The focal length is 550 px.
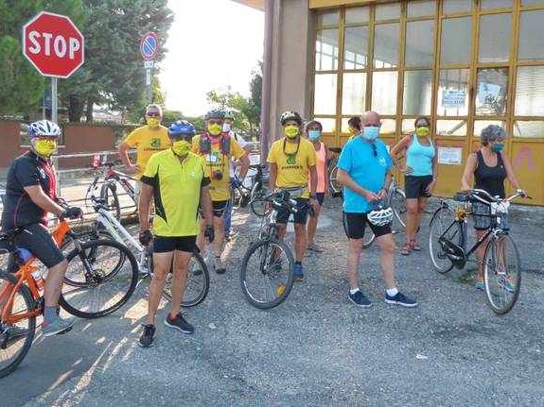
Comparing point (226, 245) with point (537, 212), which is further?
point (537, 212)

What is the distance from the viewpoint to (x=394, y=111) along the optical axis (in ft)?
35.6

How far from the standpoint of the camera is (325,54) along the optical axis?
11.7 metres

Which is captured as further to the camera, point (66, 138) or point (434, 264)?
point (66, 138)

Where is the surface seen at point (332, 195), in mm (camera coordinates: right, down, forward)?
(1135, -160, 10337)

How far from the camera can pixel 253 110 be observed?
3631 centimetres

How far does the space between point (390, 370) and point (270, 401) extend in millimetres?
1000

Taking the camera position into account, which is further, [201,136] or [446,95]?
[446,95]

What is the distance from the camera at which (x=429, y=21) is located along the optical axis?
10.4 meters

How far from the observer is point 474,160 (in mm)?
5783

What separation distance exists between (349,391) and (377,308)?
1685 millimetres

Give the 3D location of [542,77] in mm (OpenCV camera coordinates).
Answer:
(4582, -2131, 9340)

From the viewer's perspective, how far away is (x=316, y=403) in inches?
140

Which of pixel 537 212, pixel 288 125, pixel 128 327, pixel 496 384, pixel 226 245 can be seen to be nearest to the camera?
pixel 496 384

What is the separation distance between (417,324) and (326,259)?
2293mm

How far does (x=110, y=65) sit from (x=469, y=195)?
883 inches

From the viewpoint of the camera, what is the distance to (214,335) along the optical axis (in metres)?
4.67

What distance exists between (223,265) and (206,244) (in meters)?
0.50

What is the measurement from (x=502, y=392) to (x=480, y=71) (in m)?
7.47

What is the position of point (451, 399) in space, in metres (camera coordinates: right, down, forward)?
(1.18, 1.29, 3.62)

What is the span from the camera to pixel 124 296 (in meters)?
5.26

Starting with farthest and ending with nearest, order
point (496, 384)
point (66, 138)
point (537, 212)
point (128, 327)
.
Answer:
1. point (66, 138)
2. point (537, 212)
3. point (128, 327)
4. point (496, 384)

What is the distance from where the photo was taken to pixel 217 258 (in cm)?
647
